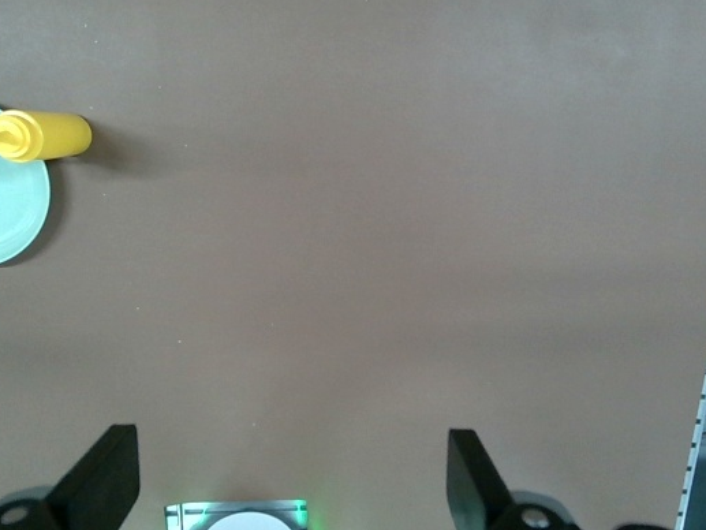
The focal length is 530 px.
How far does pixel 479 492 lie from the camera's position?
0.388 ft

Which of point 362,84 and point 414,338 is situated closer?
point 362,84

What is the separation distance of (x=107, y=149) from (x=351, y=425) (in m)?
0.475

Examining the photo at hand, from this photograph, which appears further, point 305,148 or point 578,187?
point 578,187

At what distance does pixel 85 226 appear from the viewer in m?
0.625

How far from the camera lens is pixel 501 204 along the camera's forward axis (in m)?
0.677

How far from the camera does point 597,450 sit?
2.588 ft

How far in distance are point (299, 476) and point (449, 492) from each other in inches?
25.52

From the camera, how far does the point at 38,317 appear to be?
2.127 feet

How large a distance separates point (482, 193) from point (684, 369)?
403 mm

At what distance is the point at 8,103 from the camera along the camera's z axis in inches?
22.88

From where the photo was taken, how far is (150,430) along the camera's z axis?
70.3cm

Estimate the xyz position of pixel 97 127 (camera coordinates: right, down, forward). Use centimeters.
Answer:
(-29.8, -16.0, 59.8)

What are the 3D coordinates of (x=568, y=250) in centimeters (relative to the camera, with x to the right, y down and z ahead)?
(28.3, -1.9, 70.4)

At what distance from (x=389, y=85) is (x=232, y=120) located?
19.1 cm

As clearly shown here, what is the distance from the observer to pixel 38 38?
56.8 centimetres

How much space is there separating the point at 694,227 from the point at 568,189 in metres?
0.188

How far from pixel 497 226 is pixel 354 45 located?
0.939 ft

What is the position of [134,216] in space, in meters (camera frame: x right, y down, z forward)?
(-0.265, -0.059, 0.628)

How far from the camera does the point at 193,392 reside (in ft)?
2.283

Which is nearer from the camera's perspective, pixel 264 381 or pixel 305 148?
pixel 305 148
